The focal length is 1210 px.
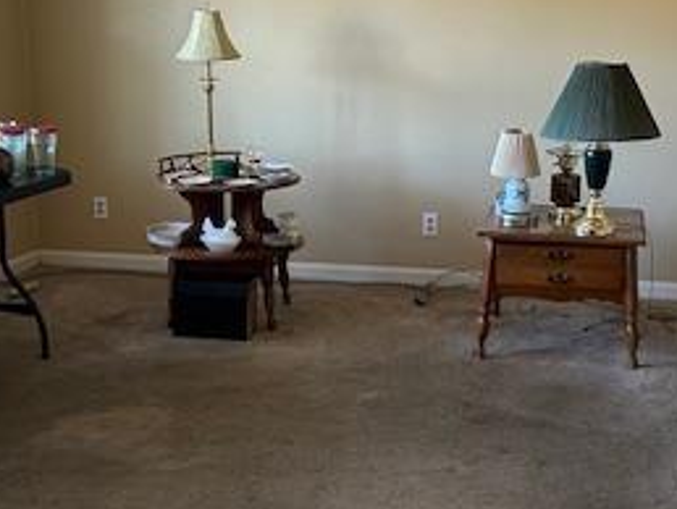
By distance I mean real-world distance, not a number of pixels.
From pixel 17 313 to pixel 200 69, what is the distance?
1611 mm

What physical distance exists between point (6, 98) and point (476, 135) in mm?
2271

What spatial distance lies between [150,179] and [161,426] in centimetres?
236

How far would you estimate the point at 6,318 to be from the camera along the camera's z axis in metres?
5.25

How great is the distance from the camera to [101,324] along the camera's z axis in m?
5.18

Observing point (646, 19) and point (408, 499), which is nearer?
point (408, 499)

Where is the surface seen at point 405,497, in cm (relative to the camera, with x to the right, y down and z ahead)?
(19, 68, 341)

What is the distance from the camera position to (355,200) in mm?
5906

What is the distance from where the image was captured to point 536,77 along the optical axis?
18.3 feet

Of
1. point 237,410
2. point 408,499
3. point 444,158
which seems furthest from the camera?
point 444,158

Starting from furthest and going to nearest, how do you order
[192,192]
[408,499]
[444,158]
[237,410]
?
[444,158]
[192,192]
[237,410]
[408,499]

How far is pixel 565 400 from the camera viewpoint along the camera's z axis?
419 cm

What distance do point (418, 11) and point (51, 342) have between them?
88.8 inches

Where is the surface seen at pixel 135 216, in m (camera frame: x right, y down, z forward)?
(-1.02, -0.19, 6.17)

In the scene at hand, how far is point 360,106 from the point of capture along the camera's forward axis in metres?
5.79

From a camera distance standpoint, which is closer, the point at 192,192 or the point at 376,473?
the point at 376,473

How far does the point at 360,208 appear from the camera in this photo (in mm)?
5910

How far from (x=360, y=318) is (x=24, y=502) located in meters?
2.15

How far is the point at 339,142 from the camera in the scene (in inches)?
231

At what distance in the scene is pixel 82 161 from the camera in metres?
6.18

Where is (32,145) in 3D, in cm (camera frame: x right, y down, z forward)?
(-114, -41, 460)

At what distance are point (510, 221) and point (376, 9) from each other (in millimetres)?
1572

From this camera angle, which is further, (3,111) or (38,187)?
(3,111)
